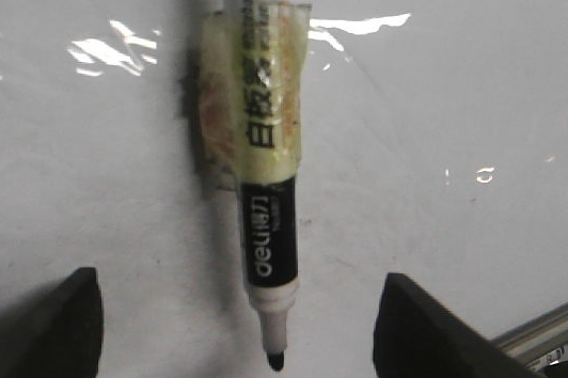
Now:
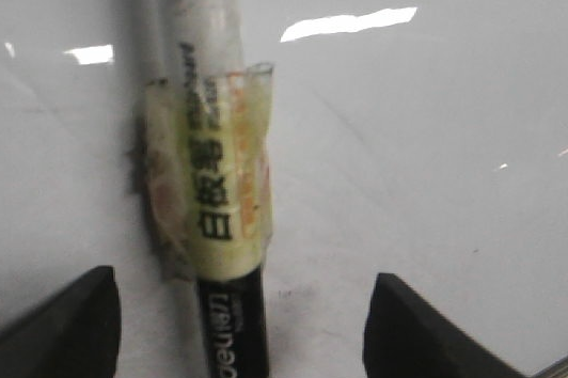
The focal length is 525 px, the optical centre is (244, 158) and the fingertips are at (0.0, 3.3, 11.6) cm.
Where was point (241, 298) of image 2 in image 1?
[279, 201]
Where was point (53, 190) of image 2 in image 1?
[117, 107]
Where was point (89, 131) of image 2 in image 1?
[149, 58]
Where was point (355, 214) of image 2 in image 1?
[368, 155]
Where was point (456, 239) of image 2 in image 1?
[454, 187]
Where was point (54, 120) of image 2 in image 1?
[122, 45]
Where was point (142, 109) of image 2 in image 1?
[197, 39]
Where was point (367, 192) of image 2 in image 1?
[380, 137]
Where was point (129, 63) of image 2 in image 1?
[185, 0]
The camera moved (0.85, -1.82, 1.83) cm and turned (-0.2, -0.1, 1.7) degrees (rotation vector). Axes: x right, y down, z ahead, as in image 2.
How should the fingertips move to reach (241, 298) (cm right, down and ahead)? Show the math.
Same point in image 1: (279, 201)
Lens distortion: small
With the camera's turn undone = (279, 201) rotated by (0.2, 0.1, -1.7) degrees = (281, 198)
Shift in y = 198 − 298 = -100 px
Pixels from centre = 198 − 158 = 40 px
Depth = (focal length × move down − pixels from centre × move ahead) / shift = (525 × (-1.82) − 40 × 1.83) / (-100) = (-955.5 − 73.2) / (-100) = -1028.7 / (-100) = 10.3 cm
Right of the camera = (x − centre x) × depth / focal length = (241 − 244) × 10.3 / 525 = -0.1 cm
Down from the camera = (y − centre y) × depth / focal length = (298 − 158) × 10.3 / 525 = 2.7 cm
Offset = (right, down, depth) − fingertips = (-0.1, 2.7, 10.3) − (0.0, 3.3, 11.6) = (-0.1, -0.6, -1.3) cm
Between the fingers? yes
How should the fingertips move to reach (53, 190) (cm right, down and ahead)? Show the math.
Same point in image 1: (117, 107)
Lens distortion: small
With the camera's turn undone = (117, 107) rotated by (0.2, 0.1, -1.7) degrees = (116, 109)
Shift in y = 109 − 190 = -81 px
Pixels from centre = 109 − 158 = -49 px
Depth = (focal length × move down − pixels from centre × move ahead) / shift = (525 × (-1.82) − (-49) × 1.83) / (-81) = (-955.5 − (-89.67)) / (-81) = -865.83 / (-81) = 10.7 cm
Right of the camera = (x − centre x) × depth / focal length = (53 − 244) × 10.7 / 525 = -3.9 cm
Down from the camera = (y − centre y) × depth / focal length = (190 − 158) × 10.7 / 525 = 0.7 cm
Offset = (right, down, depth) − fingertips = (-3.9, 0.7, 10.7) − (0.0, 3.3, 11.6) = (-3.9, -2.6, -0.9) cm
Between the fingers? no
